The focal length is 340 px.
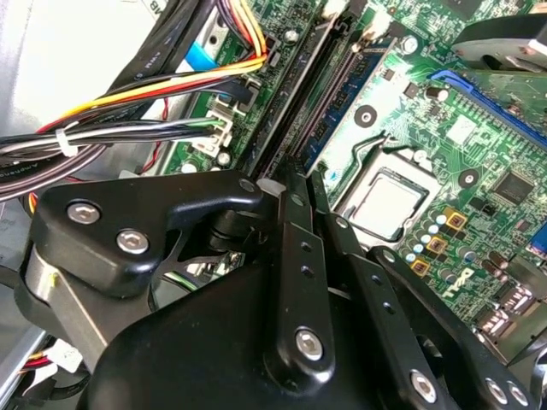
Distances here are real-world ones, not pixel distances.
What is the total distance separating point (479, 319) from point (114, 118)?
26.4 centimetres

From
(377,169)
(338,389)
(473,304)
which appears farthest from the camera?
(473,304)

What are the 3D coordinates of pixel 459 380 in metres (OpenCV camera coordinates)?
(0.047, 0.045, 0.084)

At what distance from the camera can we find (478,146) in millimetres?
189

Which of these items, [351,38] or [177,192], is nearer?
[177,192]

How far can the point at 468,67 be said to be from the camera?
0.15 meters

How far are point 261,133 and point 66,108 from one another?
0.356 ft

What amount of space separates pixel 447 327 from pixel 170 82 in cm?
11.6

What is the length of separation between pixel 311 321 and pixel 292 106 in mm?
116

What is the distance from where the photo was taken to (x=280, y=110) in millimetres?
153

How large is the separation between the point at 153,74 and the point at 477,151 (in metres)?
0.17

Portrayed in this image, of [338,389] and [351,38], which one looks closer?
[338,389]

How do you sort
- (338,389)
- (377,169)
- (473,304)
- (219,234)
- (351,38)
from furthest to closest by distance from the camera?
(473,304), (377,169), (351,38), (219,234), (338,389)

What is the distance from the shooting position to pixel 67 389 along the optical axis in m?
0.16

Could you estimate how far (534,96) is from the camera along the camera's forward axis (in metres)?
0.13

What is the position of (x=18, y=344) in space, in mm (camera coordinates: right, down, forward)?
(-87, 49, 115)

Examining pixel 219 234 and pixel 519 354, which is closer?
pixel 219 234

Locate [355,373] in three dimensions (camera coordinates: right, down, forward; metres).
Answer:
(0.018, 0.037, 0.073)

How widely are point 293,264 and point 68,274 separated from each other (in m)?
0.05

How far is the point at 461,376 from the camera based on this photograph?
84 mm

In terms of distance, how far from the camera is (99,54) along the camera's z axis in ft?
0.56

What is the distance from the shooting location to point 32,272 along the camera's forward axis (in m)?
0.08

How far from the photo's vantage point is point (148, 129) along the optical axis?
0.12 m
